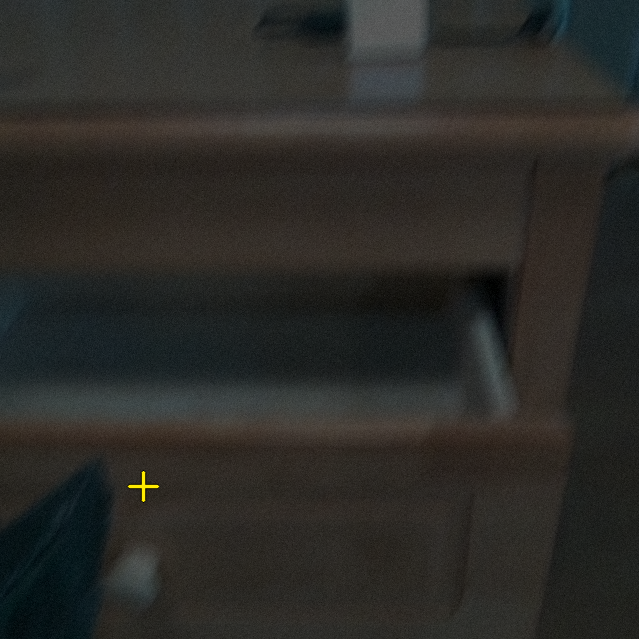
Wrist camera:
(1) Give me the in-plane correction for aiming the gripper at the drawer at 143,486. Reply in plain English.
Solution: 9.3 centimeters left and 15.3 centimeters down, roughly.
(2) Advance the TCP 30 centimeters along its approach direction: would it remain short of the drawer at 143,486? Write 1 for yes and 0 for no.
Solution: 0
